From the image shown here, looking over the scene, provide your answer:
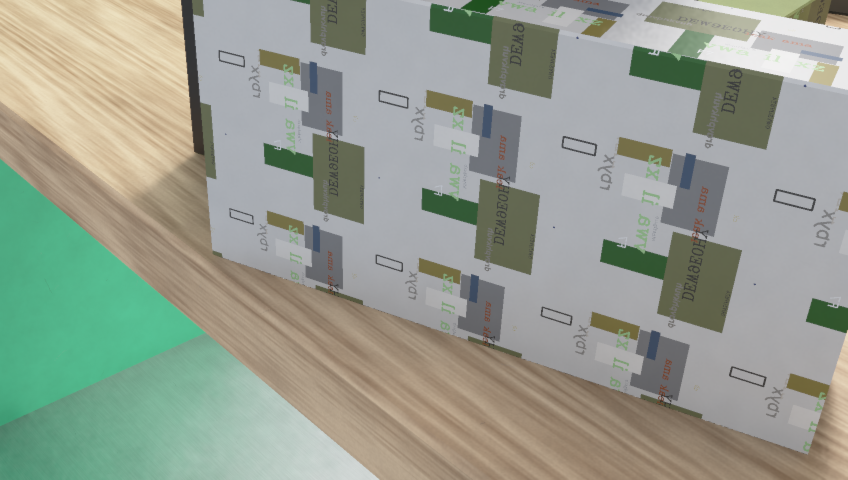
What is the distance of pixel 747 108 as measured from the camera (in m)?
0.226

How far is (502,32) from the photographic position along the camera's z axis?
0.244m

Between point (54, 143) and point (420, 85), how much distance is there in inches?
7.29

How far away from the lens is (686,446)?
0.858 feet

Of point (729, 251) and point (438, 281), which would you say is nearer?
point (729, 251)

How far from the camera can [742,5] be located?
1.495 ft

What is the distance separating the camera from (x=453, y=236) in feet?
0.915

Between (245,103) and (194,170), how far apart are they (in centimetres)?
8.9

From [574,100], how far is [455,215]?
0.049 metres

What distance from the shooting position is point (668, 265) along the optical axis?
25.3 cm

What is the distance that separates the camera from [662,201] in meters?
0.245

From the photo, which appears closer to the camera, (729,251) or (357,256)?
(729,251)

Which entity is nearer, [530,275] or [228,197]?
[530,275]

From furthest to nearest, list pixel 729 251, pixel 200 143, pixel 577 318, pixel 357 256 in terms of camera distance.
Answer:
pixel 200 143 → pixel 357 256 → pixel 577 318 → pixel 729 251

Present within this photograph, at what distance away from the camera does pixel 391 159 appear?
0.906 ft

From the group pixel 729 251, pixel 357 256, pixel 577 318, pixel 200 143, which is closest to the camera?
pixel 729 251

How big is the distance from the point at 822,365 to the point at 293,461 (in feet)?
3.835

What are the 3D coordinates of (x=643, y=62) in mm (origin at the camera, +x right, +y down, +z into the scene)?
(49, -40, 231)

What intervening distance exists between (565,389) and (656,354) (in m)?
0.027

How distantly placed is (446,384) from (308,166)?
72mm

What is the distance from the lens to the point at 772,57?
22.8 cm

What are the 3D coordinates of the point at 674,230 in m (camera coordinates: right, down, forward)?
(0.060, -0.002, 0.248)

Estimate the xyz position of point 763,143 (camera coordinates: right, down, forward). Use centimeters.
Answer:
(7.4, -2.1, 22.8)
